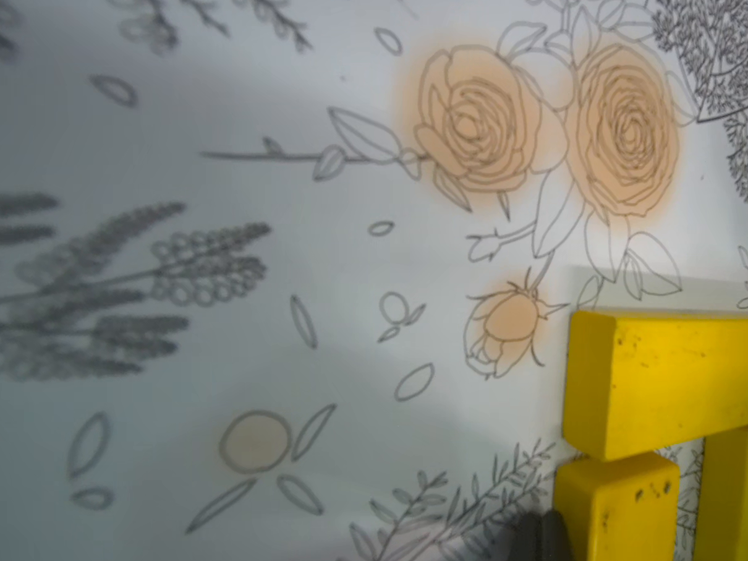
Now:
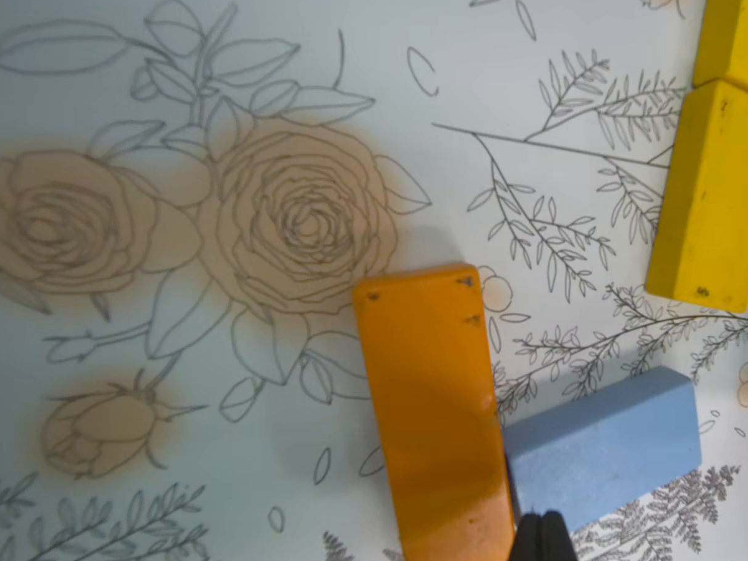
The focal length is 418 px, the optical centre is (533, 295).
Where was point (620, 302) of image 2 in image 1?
out of view
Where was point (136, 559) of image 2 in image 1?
out of view
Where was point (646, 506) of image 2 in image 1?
out of view
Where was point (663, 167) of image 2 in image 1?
hidden
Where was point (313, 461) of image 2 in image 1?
out of view
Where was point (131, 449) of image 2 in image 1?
out of view
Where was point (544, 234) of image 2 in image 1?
out of view
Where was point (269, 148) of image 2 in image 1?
out of view
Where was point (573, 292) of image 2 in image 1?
out of view
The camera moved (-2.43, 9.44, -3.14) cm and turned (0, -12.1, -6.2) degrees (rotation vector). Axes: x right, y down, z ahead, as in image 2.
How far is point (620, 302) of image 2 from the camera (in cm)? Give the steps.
Same point in image 1: out of view, so can't triangulate
Depth ≈ 13.0 cm
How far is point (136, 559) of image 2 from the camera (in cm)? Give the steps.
Same point in image 1: out of view, so can't triangulate
Depth ≈ 9.2 cm
